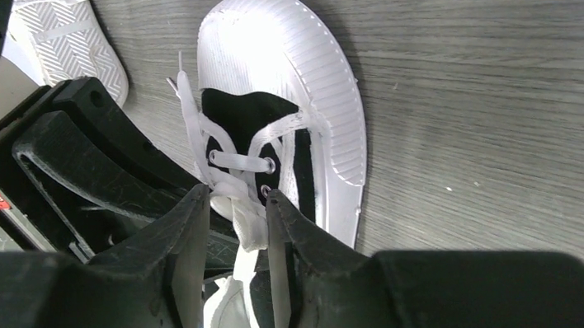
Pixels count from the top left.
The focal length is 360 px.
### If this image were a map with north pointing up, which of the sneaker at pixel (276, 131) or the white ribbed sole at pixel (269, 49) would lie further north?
the white ribbed sole

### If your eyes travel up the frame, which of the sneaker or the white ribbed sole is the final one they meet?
the white ribbed sole

